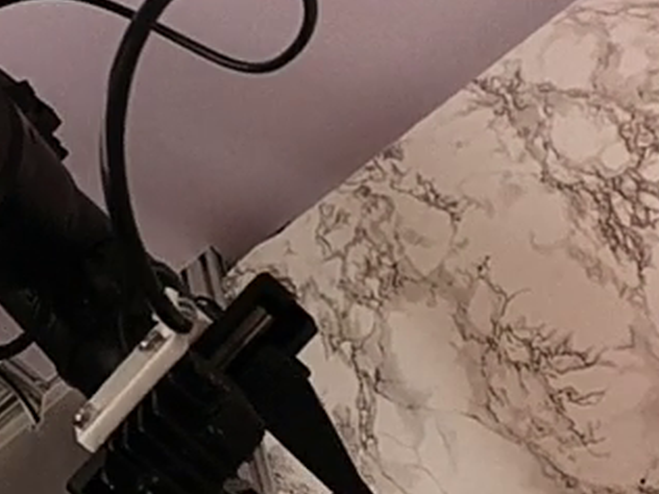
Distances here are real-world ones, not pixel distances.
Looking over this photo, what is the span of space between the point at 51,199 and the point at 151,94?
1.803 feet

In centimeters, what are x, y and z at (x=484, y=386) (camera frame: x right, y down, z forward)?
(10.3, 9.1, 46.1)

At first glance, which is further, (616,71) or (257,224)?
(257,224)

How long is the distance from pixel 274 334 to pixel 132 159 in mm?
560

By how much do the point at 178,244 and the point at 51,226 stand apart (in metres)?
0.60

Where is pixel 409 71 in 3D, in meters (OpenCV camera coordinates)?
(0.091, -0.197, 0.792)

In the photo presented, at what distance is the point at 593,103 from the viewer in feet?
1.95

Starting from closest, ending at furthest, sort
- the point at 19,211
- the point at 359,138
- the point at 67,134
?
the point at 19,211, the point at 67,134, the point at 359,138

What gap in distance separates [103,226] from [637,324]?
12.73 inches

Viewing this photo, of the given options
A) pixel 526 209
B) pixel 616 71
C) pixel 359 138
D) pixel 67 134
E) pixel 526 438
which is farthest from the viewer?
pixel 359 138

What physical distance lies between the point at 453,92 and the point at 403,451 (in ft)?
1.58

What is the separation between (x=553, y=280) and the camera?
0.49 m

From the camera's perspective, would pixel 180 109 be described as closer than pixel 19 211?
No

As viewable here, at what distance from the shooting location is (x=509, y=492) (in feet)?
1.29

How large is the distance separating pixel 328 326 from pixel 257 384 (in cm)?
38.2

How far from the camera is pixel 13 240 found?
20.1 centimetres

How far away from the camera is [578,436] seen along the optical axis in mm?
391

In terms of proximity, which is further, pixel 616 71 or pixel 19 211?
pixel 616 71

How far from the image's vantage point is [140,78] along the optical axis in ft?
2.36

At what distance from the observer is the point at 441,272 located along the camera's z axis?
22.39 inches

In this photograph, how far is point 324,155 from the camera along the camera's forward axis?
80.7cm

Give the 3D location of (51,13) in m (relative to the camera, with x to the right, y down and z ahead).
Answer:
(-0.278, -0.239, 0.664)

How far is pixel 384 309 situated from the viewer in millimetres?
576
